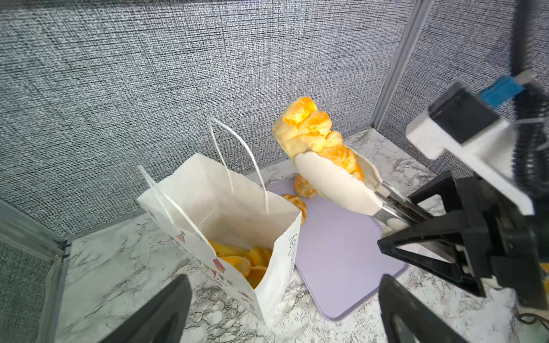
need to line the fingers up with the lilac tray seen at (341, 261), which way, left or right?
right
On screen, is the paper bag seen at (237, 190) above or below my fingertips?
above
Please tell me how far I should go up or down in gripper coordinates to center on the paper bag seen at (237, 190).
down 9.2 cm
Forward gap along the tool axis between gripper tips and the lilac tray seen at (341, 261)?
28.0 cm
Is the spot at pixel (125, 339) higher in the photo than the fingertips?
no
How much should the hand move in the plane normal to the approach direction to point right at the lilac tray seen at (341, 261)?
right 15.4 cm / down 31.1 cm
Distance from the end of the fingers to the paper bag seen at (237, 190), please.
27.0 cm
